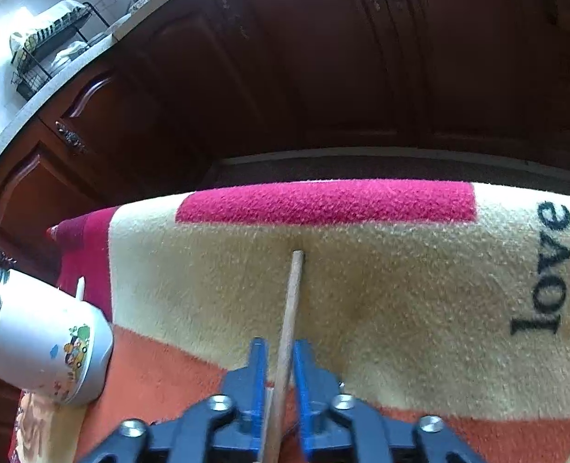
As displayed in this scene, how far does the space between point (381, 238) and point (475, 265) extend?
4.0cm

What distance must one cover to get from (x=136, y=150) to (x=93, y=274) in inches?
30.68

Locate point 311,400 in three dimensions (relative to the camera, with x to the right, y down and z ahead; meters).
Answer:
(0.009, 0.051, 0.076)

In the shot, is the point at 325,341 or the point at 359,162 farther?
the point at 359,162

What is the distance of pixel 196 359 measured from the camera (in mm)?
157

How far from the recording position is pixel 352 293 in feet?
0.384

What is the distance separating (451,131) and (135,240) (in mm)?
840

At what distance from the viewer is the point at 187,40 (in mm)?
693

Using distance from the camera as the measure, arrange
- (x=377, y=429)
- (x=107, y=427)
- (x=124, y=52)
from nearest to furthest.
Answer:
(x=377, y=429)
(x=107, y=427)
(x=124, y=52)

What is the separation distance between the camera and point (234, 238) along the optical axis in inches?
5.72

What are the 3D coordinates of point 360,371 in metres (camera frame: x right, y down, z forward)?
(0.035, 0.062, 0.114)

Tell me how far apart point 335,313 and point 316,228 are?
0.039m

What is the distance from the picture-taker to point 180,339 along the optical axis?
0.166 metres

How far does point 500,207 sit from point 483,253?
21 millimetres

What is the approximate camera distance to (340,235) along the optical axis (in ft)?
0.391

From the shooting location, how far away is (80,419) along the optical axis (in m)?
0.170

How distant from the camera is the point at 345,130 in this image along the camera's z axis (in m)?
0.863

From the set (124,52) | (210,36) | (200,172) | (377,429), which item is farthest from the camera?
(200,172)

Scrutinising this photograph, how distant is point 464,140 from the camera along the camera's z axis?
2.293ft

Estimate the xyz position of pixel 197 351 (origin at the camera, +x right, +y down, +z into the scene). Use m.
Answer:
(-0.054, 0.073, 0.158)

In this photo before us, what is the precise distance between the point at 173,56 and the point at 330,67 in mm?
497

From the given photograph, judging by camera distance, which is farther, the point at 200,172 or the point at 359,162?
the point at 200,172
